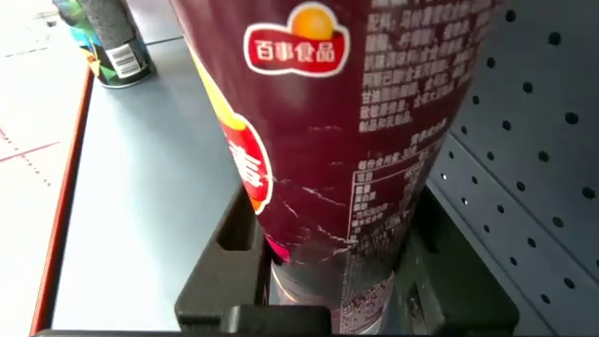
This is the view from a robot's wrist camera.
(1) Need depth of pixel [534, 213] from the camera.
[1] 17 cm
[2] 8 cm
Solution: 1
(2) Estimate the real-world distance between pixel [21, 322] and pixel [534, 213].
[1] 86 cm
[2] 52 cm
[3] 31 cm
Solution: 3
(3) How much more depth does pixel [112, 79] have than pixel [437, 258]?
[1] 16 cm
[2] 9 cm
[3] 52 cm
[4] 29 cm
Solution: 4
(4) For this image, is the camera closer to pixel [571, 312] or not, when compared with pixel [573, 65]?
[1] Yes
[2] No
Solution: 2
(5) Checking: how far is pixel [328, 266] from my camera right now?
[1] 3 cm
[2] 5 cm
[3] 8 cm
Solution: 3
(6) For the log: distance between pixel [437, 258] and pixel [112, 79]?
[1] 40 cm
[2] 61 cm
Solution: 1
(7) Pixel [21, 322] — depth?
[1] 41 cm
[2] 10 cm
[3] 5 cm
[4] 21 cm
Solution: 4
